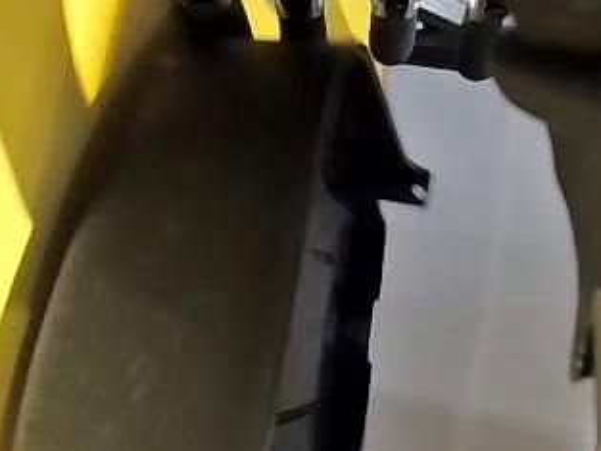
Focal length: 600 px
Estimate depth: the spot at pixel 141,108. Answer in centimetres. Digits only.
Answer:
12.1
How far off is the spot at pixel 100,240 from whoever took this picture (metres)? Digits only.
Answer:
0.116
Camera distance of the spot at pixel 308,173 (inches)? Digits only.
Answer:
4.3
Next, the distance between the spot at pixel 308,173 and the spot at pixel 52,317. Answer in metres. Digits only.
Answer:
0.054
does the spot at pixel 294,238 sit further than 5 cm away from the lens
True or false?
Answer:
true
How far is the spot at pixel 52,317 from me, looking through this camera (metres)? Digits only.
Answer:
0.115
